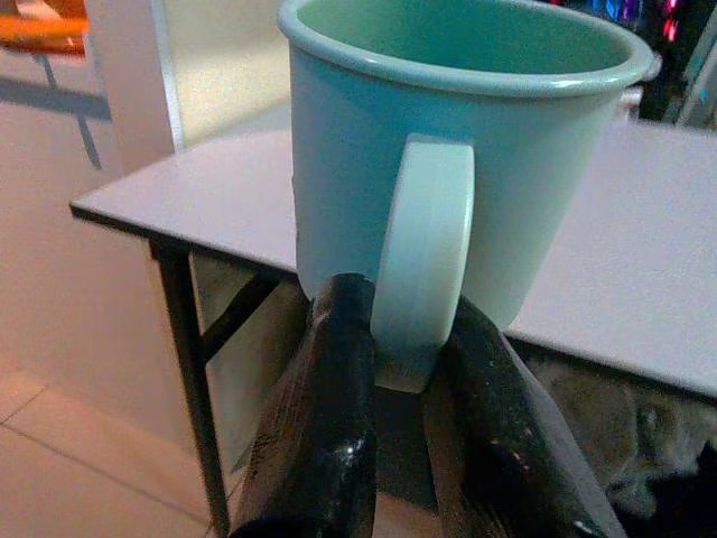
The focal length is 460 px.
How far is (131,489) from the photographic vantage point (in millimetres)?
842

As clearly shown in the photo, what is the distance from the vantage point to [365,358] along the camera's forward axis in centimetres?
6.5

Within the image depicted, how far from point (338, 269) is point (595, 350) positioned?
19.8cm

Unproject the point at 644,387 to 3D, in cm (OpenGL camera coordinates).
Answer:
(15.3, -6.7, -24.1)

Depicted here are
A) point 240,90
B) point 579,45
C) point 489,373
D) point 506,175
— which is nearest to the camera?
point 489,373

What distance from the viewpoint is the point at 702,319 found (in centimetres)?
28.7

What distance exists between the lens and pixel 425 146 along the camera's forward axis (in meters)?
0.079

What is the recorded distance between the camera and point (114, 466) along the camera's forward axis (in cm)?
87.2

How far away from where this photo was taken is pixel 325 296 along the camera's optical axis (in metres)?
0.083

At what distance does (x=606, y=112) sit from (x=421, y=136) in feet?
0.134

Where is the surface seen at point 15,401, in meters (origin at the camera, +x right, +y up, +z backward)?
(-0.753, -0.304, -0.985)

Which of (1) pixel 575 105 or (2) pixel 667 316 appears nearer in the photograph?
(1) pixel 575 105

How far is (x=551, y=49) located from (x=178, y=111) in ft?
1.453

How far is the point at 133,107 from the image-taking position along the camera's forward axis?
0.481 m

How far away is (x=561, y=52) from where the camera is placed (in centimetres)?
12.2

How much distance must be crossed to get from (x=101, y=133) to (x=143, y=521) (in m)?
0.675

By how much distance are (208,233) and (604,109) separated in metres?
0.287

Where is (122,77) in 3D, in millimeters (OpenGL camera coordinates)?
(-246, 192, -468)

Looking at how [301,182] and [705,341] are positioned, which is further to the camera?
[705,341]

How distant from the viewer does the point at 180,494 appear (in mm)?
838

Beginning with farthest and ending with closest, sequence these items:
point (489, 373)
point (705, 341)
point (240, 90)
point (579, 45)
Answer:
point (240, 90) → point (705, 341) → point (579, 45) → point (489, 373)

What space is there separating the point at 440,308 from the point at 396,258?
0.010 metres

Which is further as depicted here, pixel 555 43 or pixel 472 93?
pixel 555 43
